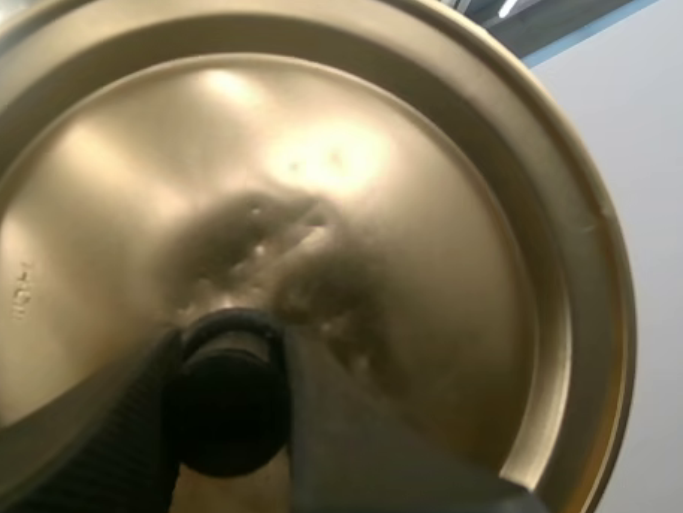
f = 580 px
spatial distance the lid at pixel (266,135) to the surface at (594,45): 457 mm
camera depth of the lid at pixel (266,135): 131 mm
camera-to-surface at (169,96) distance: 127 mm
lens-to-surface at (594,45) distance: 494 mm
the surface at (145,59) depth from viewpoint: 124 mm
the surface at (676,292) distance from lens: 502 mm
